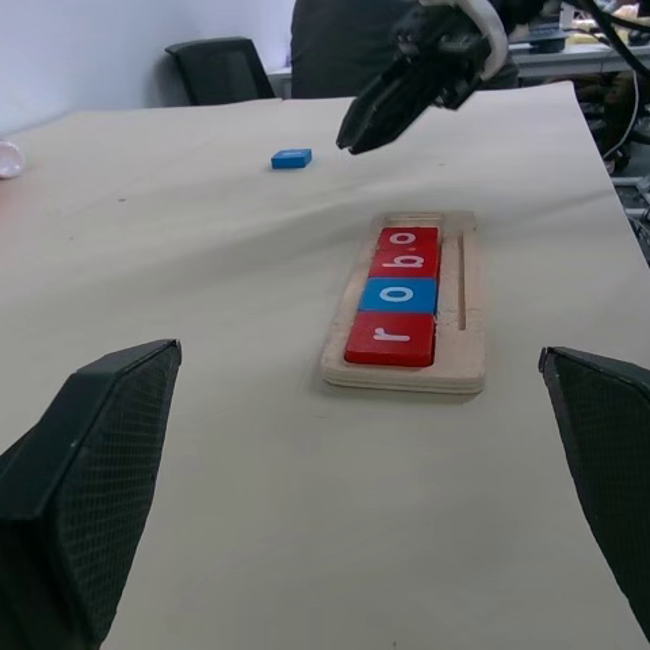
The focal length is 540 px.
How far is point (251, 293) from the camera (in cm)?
26.6
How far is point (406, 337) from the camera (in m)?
0.20
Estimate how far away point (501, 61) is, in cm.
30.0
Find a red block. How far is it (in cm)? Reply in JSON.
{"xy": [383, 339], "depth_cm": 20.2}
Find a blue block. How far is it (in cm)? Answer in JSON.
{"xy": [386, 294], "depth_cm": 23.2}
